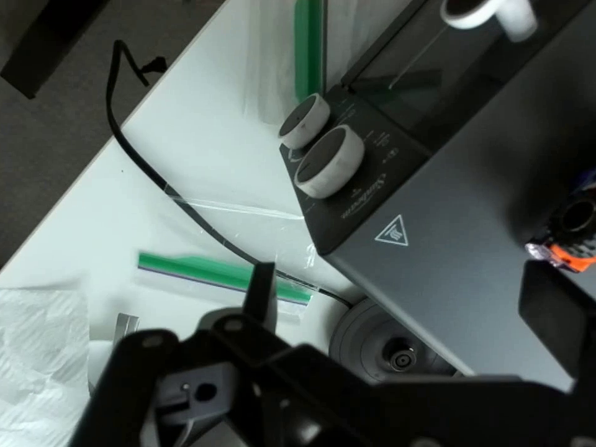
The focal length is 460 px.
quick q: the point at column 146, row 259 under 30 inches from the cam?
yep

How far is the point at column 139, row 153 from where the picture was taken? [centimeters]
40.1 centimeters

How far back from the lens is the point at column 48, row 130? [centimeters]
118.6 centimeters

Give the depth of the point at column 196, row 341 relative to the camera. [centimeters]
11.7 centimeters

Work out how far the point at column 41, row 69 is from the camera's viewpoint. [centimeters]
101.2 centimeters

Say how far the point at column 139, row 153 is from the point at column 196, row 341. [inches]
12.6 inches

